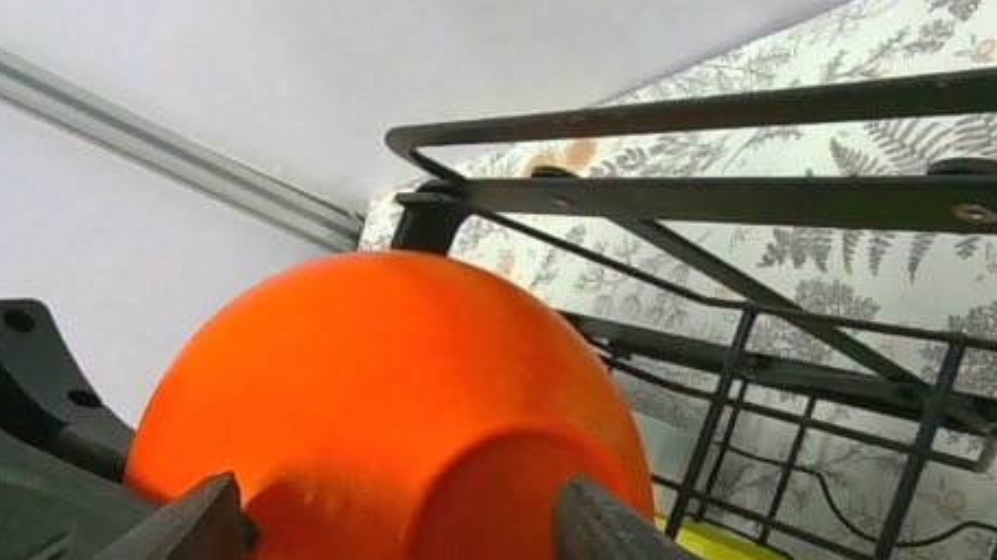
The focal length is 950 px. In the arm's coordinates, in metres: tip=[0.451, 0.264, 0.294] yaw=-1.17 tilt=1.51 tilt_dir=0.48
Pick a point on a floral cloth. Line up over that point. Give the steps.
Floral cloth: pixel (974, 16)
Where the gripper would land: (395, 494)
Offset right in the picture: about 0.056 m
Offset up in the picture: about 0.303 m
Picture right, in the arm's axes = (cos(yaw), sin(yaw)) = (cos(-1.17), sin(-1.17)) = (0.390, -0.921)
Picture up, in the arm's axes = (-sin(yaw), cos(yaw)) = (0.921, 0.390)
Move = offset right * picture right + offset up * picture up = 0.056 * (0.390, -0.921) + 0.303 * (0.921, 0.390) = (0.301, 0.067) m
New position = tip + move = (0.451, 0.264) + (0.301, 0.067) = (0.752, 0.331) m
Length of the move = sqrt(0.301^2 + 0.067^2) = 0.308 m
Lined up before moving (within 0.02 m)? 0.308 >= 0.02, so no
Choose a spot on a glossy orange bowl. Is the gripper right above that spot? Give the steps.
Glossy orange bowl: pixel (401, 401)
Where the gripper would land: (395, 494)
Offset right in the picture: about 0.005 m
Offset up in the picture: about 0.014 m
Picture right, in the arm's axes = (cos(yaw), sin(yaw)) = (cos(-1.17), sin(-1.17)) = (0.390, -0.921)
Picture up, in the arm's axes = (-sin(yaw), cos(yaw)) = (0.921, 0.390)
Move = offset right * picture right + offset up * picture up = 0.005 * (0.390, -0.921) + 0.014 * (0.921, 0.390) = (0.015, 0.001) m
New position = tip + move = (0.451, 0.264) + (0.015, 0.001) = (0.466, 0.265) m
Length of the move = sqrt(0.015^2 + 0.001^2) = 0.015 m
Lined up (within 0.02 m)? 0.015 < 0.02, so yes
